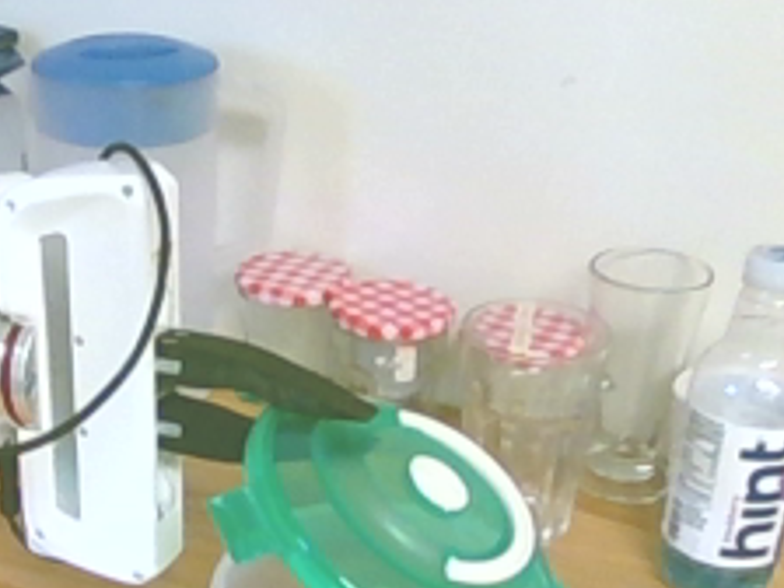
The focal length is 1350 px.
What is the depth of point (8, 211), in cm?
59.2
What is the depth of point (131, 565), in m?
0.654
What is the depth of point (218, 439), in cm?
61.3
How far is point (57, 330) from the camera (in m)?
0.619
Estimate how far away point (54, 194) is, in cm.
58.3
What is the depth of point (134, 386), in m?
0.612
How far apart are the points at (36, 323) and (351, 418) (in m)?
0.154
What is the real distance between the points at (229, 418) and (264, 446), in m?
0.020
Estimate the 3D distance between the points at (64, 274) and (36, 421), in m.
0.078
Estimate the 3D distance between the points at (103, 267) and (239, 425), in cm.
9.2
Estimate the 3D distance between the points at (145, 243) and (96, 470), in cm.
11.5
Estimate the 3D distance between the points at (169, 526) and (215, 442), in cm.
7.0
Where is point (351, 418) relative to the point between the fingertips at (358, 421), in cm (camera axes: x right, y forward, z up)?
-0.4, -1.2, 0.1
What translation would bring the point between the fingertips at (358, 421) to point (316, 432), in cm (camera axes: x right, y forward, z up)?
-1.9, -0.2, -0.5
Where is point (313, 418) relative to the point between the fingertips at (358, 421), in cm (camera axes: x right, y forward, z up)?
-1.9, 1.1, 0.2
